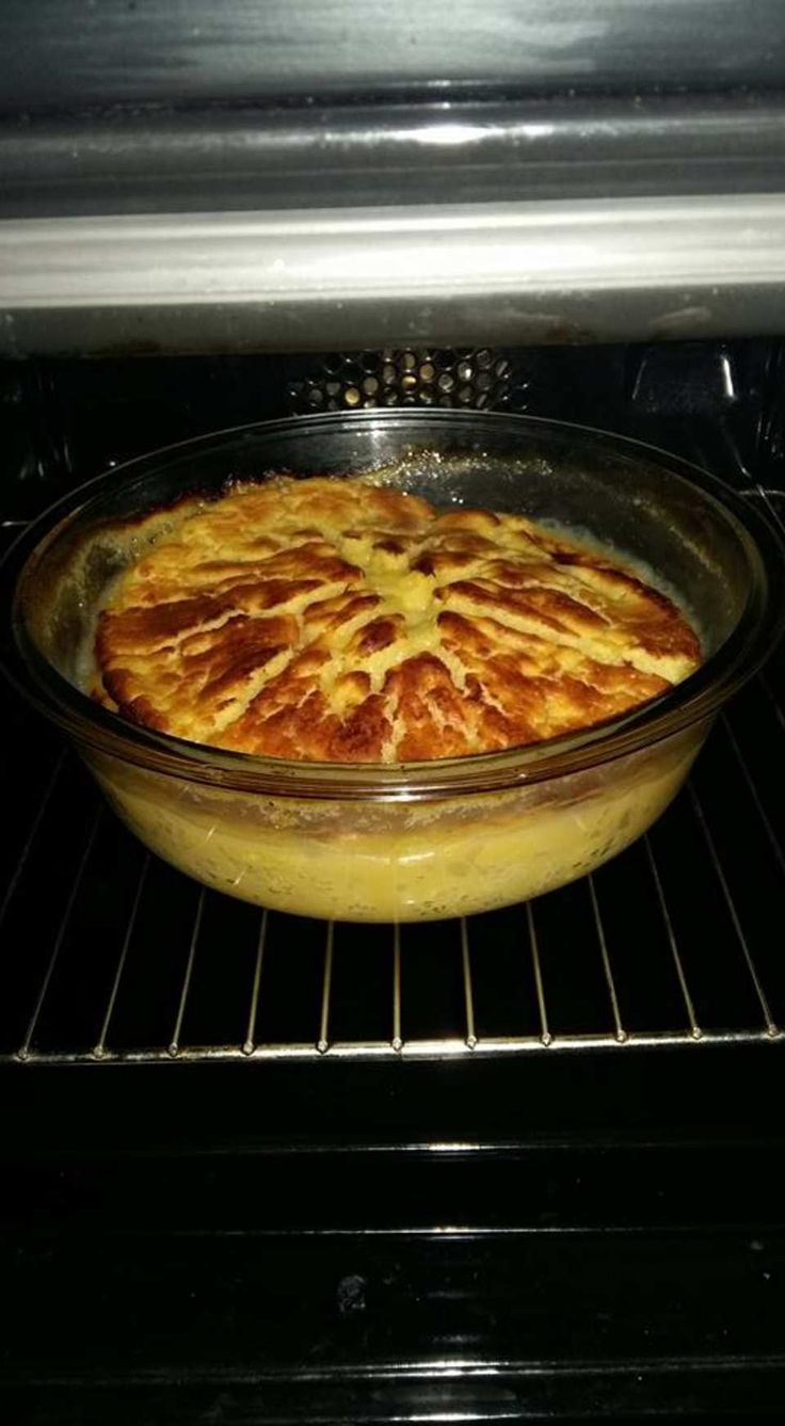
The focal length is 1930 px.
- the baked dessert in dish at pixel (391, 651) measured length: 27.4 centimeters
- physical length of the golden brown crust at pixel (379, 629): 21.9 centimeters
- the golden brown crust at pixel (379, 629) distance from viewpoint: 69.7 centimeters
